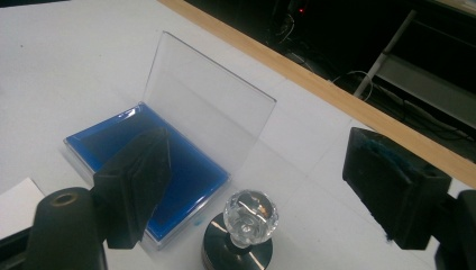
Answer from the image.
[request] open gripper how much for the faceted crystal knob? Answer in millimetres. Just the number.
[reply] 32
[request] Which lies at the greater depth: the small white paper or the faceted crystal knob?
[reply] small white paper
